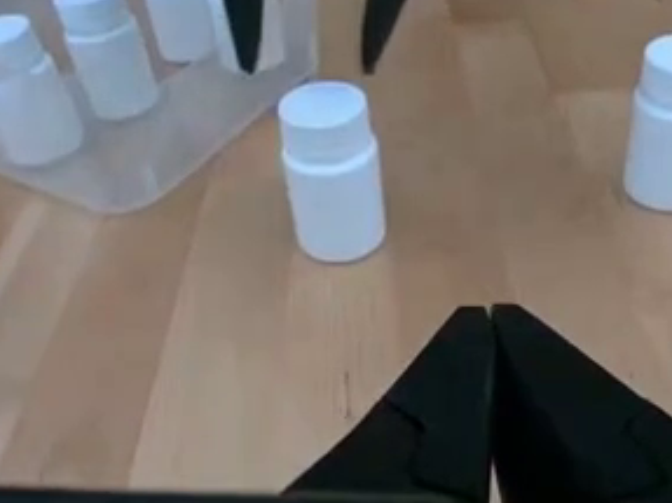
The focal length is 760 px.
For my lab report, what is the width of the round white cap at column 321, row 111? 1.4 in
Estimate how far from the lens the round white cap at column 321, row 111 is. 11.9 in
